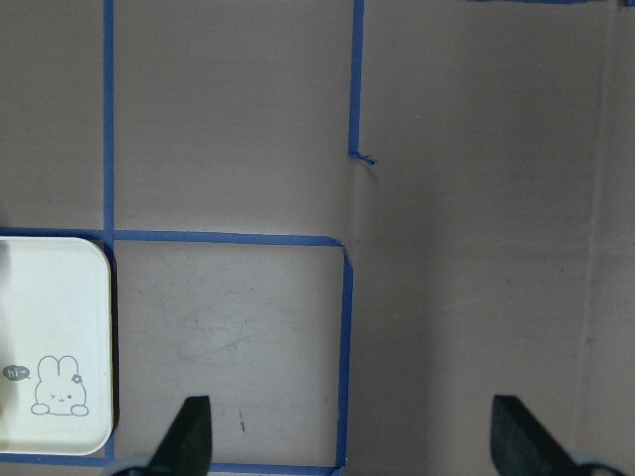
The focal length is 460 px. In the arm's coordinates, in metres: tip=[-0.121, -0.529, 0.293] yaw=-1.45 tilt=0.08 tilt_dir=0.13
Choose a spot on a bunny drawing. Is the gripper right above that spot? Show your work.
Bunny drawing: pixel (59, 387)
Spot straight below the gripper: (335, 287)
Offset right in the image ~ -0.287 m
Offset up in the image ~ -0.097 m
Image right, in the arm's axes = (cos(yaw), sin(yaw)) = (cos(-1.45), sin(-1.45)) = (0.121, -0.993)
Image up, in the arm's axes = (-sin(yaw), cos(yaw)) = (0.993, 0.121)
Move = offset right * image right + offset up * image up = -0.287 * (0.121, -0.993) + (-0.097) * (0.993, 0.121) = (-0.131, 0.273) m
Goal = tip + move = (-0.121, -0.529) + (-0.131, 0.273) = (-0.252, -0.256) m
Length of the move = sqrt((-0.131)**2 + 0.273**2) = 0.303 m
Lined up (within 0.02 m)? 0.303 >= 0.02, so no
